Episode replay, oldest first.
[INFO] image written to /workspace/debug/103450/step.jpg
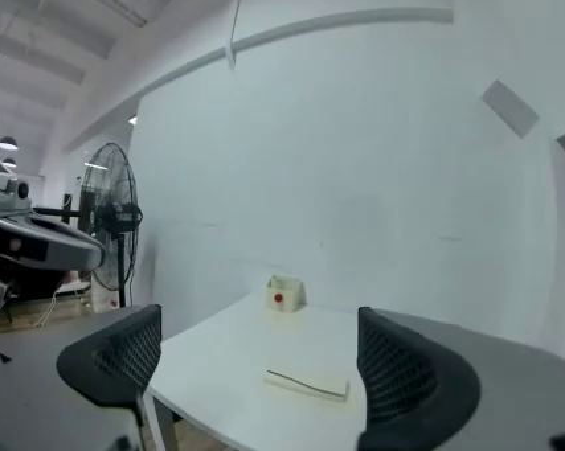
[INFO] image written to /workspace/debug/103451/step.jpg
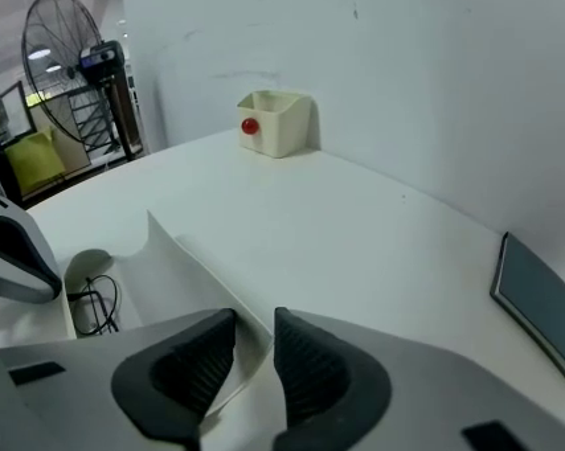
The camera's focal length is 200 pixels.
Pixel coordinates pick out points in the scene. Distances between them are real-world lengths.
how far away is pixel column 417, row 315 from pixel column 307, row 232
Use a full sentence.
As the crow flies, pixel column 307, row 232 to pixel column 417, row 315 is 140 millimeters.
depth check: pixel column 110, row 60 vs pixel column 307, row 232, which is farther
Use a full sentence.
Of pixel column 110, row 60 and pixel column 307, row 232, the one sitting further away is pixel column 110, row 60.
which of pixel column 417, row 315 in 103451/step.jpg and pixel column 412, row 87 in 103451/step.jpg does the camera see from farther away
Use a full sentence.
Comparing pixel column 417, row 315 in 103451/step.jpg with pixel column 412, row 87 in 103451/step.jpg, the object at greater depth is pixel column 412, row 87 in 103451/step.jpg.
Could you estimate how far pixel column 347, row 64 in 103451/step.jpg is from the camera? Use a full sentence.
Seen from the camera, pixel column 347, row 64 in 103451/step.jpg lies at a depth of 284 millimeters.
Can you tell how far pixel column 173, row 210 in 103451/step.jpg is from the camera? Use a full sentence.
In camera coordinates, pixel column 173, row 210 in 103451/step.jpg has a depth of 246 millimeters.
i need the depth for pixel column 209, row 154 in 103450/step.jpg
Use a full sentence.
Pixel column 209, row 154 in 103450/step.jpg is at a depth of 1048 millimeters.
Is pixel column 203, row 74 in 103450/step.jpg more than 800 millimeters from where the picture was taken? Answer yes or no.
Yes
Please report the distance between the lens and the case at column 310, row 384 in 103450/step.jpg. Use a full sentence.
The picture puts the case at column 310, row 384 in 103450/step.jpg at a depth of 397 millimeters.
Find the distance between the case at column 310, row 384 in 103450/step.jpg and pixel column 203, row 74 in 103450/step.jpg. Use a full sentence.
The case at column 310, row 384 in 103450/step.jpg and pixel column 203, row 74 in 103450/step.jpg sit about 1687 millimeters from each other.
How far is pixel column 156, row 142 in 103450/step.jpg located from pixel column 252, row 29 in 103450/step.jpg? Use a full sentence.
Measured point to point, pixel column 156, row 142 in 103450/step.jpg and pixel column 252, row 29 in 103450/step.jpg are 1035 millimeters apart.
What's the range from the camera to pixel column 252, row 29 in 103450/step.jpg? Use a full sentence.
Seen from the camera, pixel column 252, row 29 in 103450/step.jpg lies at a depth of 899 millimeters.
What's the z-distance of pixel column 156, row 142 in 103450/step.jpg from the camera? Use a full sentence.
The distance between the lens and pixel column 156, row 142 in 103450/step.jpg is 1238 millimeters.
